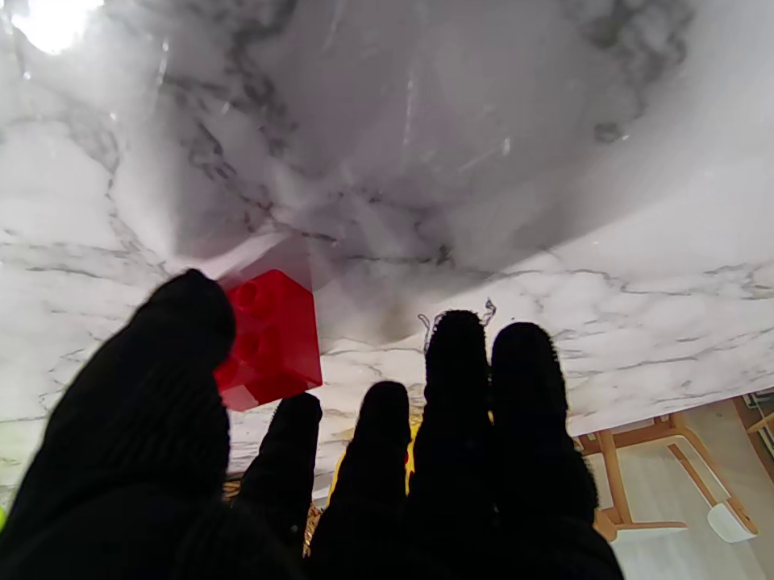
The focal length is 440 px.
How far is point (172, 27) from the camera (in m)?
0.07
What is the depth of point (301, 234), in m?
0.12
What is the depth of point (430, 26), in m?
0.07
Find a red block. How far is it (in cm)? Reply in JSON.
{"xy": [269, 371], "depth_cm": 11.0}
